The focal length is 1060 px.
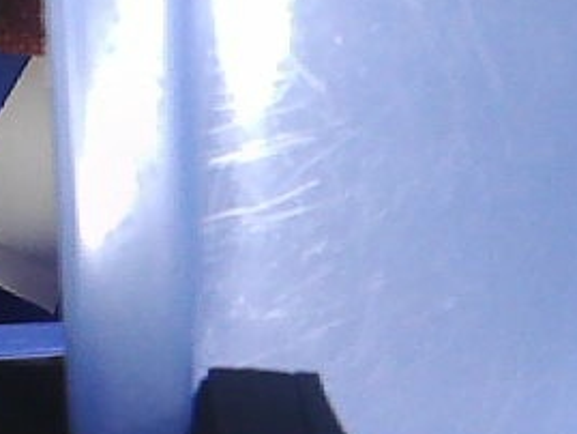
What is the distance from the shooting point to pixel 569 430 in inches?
7.87

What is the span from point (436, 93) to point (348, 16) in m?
0.021

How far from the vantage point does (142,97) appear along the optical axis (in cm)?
9.8

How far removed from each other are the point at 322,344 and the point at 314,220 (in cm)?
2.2

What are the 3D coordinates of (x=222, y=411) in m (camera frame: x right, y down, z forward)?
(-0.006, 0.018, 0.097)

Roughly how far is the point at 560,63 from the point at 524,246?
31 mm

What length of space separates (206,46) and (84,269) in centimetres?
6.9

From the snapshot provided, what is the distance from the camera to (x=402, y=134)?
0.591 feet

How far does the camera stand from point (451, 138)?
0.604ft

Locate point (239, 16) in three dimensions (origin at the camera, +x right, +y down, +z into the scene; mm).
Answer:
(-8, -31, 164)

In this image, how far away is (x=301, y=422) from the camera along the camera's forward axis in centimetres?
9.7

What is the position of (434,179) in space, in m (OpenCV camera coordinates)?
(0.024, -0.006, 0.184)

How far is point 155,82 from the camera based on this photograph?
0.322ft

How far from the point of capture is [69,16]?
0.095 meters

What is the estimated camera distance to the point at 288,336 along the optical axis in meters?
0.180

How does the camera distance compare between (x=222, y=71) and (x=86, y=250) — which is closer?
(x=86, y=250)

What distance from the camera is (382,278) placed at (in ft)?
0.600

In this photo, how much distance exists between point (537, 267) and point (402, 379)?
3.0cm

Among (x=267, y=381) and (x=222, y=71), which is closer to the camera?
(x=267, y=381)

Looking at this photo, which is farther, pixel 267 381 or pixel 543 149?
pixel 543 149

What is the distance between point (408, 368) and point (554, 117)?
0.049 m
